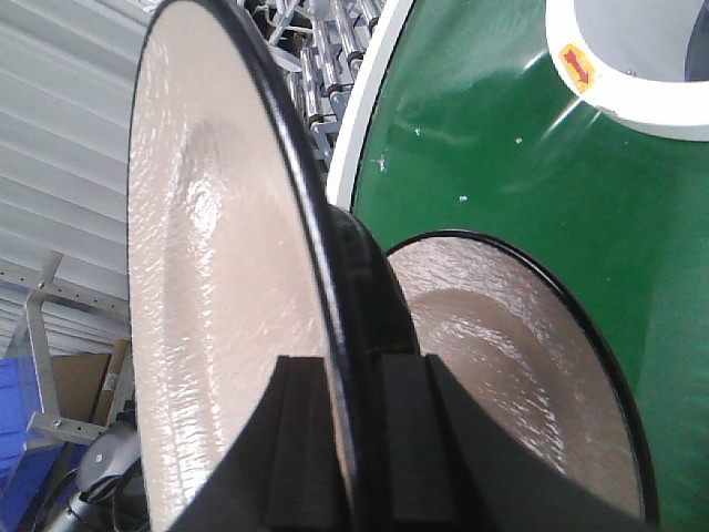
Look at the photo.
the surface at 230,438 depth estimate - 22.2 centimeters.
more distant of the surface at 496,244 / the surface at 688,137 - The surface at 688,137.
camera range to the surface at 165,178 - 23.1 centimeters.
measured depth of the surface at 671,339 - 45.8 centimeters.
lens-to-surface at 535,320 distance - 23.4 centimeters.
lens-to-surface at 609,305 distance - 51.6 centimeters.
the surface at 496,244 to the surface at 688,137 dist - 34.7 centimeters.
